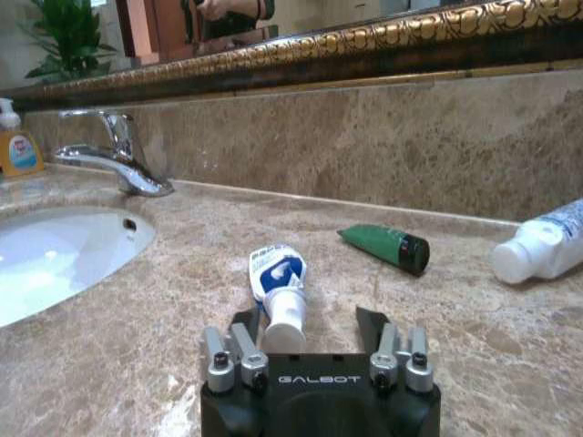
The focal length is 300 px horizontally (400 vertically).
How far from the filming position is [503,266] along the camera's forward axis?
24.7 centimetres

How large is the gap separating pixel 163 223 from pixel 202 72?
8.93 inches

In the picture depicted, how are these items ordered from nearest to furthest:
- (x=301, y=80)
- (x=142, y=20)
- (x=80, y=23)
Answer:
(x=301, y=80), (x=80, y=23), (x=142, y=20)

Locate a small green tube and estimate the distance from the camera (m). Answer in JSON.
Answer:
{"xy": [383, 247], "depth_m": 0.293}

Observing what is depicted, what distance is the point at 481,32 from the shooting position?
311 mm

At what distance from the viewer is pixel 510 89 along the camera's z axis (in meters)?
0.314

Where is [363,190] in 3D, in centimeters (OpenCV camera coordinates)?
(9.9, -3.5, 42.3)

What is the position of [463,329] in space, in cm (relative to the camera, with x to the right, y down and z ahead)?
(12.2, 5.7, 21.3)

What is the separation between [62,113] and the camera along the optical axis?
2.757 ft

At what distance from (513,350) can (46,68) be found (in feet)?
4.585

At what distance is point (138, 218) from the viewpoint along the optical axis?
1.731 ft

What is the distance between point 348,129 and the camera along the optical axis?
41.8 centimetres

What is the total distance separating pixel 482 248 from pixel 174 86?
569 mm

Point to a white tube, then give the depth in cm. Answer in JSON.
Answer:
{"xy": [545, 248], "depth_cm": 23.7}

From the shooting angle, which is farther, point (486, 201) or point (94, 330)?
point (486, 201)

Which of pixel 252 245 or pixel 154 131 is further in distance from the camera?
pixel 154 131

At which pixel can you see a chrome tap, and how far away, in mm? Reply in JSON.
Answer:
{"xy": [123, 159], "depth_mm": 546}

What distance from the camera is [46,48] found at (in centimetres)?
108.9

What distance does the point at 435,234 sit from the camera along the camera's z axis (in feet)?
1.102

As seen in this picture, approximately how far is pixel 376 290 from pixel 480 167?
18.8 centimetres
